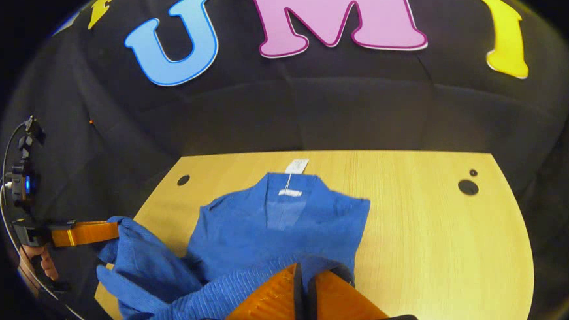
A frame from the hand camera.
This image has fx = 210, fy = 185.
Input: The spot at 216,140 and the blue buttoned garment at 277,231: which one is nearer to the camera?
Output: The blue buttoned garment at 277,231
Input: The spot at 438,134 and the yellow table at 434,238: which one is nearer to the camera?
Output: The yellow table at 434,238
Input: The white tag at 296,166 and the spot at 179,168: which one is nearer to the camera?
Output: The white tag at 296,166
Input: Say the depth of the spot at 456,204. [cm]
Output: 32.7 cm
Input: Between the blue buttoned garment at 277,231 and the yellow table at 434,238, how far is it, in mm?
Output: 314 mm
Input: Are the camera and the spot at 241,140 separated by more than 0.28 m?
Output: Yes
